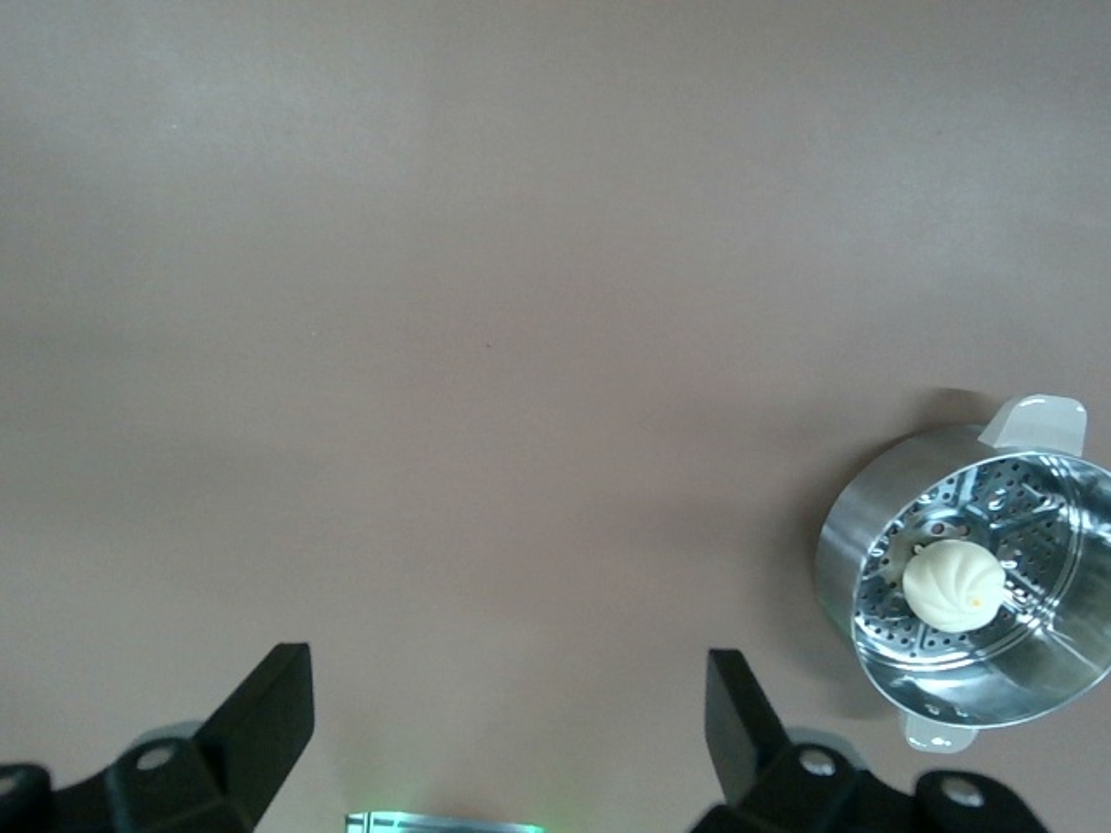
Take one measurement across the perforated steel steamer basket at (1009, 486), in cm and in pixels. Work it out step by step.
Actual size: about 24.9 cm
Edge pixels: (922, 434), (1041, 714)
Size in pixels = sqrt((1041 - 922)^2 + (714 - 434)^2) = 304 px
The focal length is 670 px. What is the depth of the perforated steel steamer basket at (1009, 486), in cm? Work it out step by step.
Distance = focal length * actual size / size in pixels = 670 * 24.9 / 304 = 54.9 cm
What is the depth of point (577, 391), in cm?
54.0
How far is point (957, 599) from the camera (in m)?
0.54
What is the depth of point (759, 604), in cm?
60.0
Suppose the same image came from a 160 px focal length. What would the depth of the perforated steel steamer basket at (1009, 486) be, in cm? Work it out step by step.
Distance = focal length * actual size / size in pixels = 160 * 24.9 / 304 = 13.1 cm
